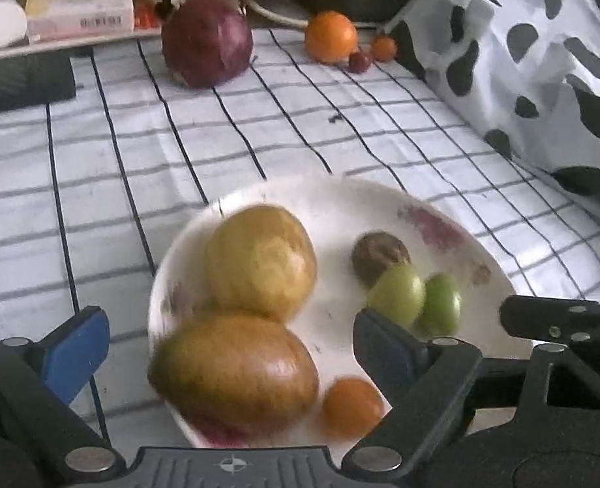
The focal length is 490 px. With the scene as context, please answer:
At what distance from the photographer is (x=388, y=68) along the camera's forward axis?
1.574ft

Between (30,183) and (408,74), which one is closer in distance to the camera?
(30,183)

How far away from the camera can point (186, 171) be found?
1.046ft

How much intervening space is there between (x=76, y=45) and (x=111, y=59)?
0.117 feet

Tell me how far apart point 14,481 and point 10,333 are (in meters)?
0.198

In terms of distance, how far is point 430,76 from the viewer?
0.465 metres

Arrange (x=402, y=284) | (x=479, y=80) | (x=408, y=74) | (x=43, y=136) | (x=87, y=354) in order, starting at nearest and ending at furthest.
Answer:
(x=87, y=354)
(x=402, y=284)
(x=43, y=136)
(x=479, y=80)
(x=408, y=74)

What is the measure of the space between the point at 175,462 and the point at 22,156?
305 mm

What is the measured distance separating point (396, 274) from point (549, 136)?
0.262 m

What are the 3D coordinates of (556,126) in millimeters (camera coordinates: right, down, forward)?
(242, -102, 397)

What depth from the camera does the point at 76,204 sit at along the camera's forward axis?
0.279 m

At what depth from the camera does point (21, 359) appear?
0.085 meters

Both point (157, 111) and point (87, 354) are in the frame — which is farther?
point (157, 111)

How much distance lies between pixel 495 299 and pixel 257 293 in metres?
0.145

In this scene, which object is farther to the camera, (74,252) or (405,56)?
(405,56)

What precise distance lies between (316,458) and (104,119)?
33.5 centimetres

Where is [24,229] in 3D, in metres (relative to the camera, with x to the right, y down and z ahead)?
(-0.164, -0.007, 0.257)

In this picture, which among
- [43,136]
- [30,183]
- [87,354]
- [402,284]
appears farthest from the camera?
[43,136]

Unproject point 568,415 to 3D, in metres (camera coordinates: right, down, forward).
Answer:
(0.046, 0.030, 0.070)

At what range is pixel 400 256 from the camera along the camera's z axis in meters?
0.274

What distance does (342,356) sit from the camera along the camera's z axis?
0.812ft

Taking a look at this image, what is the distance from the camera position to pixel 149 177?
0.309 m

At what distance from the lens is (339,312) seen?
26.4 centimetres
